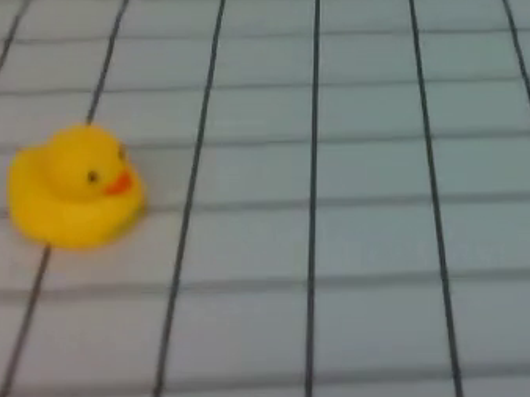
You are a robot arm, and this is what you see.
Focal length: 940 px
* **required jaw opening for the yellow rubber duck:** 0.039 m
* **the yellow rubber duck z distance from camera:** 0.281 m
